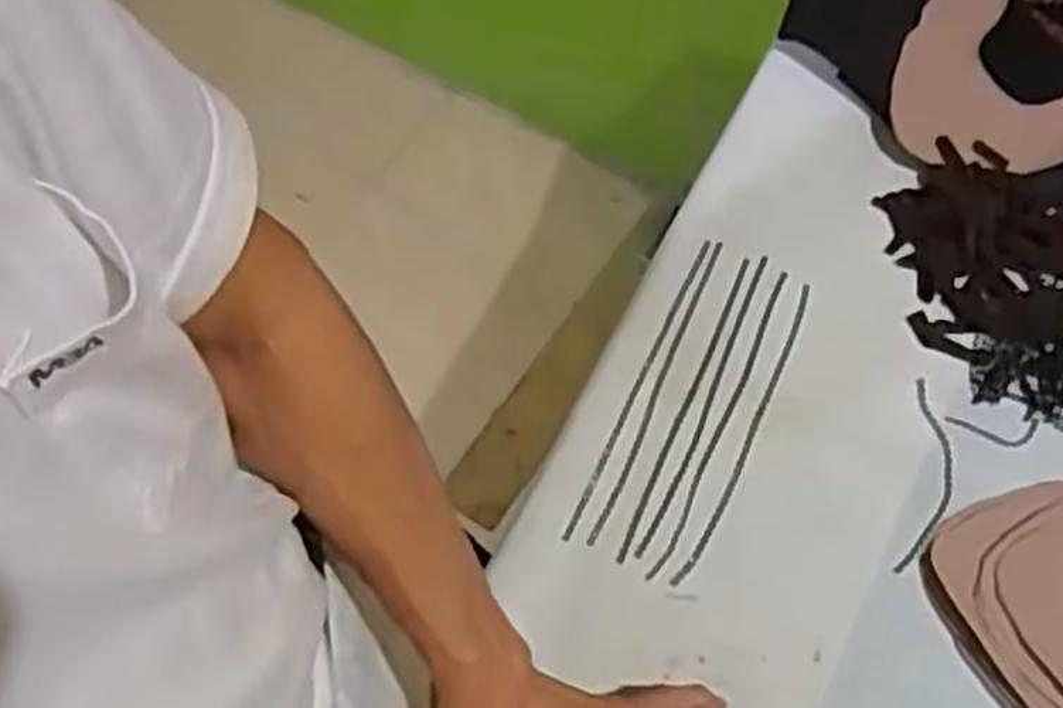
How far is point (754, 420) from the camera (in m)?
0.692
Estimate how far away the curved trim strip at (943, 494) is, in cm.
67.8
